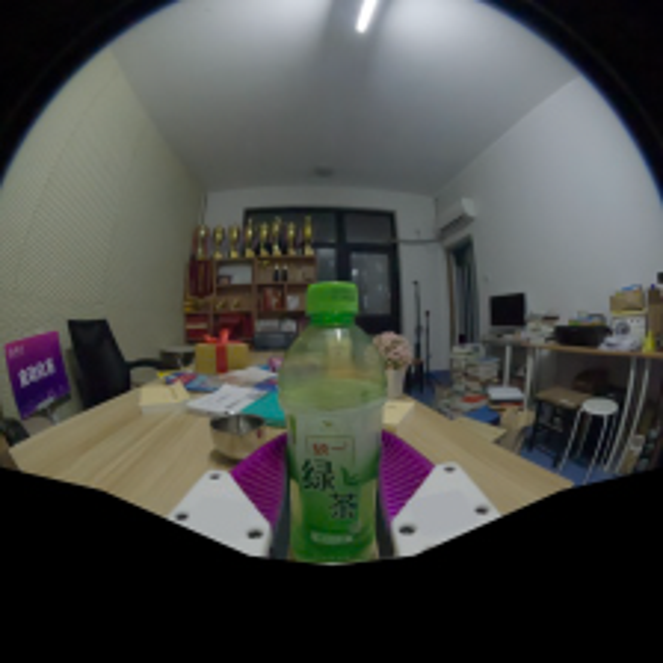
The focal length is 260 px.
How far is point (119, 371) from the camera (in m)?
1.224
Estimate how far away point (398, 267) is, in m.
3.803
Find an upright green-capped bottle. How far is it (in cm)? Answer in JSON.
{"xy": [332, 415], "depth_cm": 10.9}
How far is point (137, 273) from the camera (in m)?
1.825
